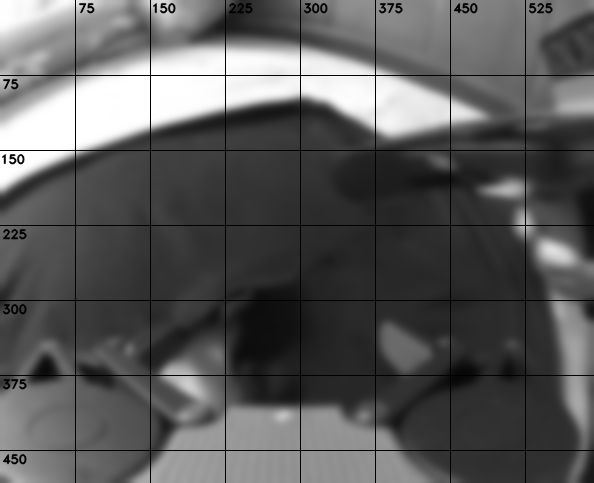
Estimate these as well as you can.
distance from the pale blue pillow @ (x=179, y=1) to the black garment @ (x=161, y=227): 73.2 cm
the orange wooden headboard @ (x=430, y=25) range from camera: 48.9 cm
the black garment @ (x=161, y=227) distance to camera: 19.6 cm
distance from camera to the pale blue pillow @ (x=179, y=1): 55.6 cm
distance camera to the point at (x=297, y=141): 29.3 cm
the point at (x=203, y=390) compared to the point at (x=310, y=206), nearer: The point at (x=203, y=390)
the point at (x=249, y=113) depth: 31.3 cm
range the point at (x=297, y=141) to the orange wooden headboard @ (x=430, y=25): 50.5 cm
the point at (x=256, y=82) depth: 45.8 cm
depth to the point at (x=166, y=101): 36.7 cm
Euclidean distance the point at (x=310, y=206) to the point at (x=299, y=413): 18.2 cm
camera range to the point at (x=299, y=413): 6.0 cm
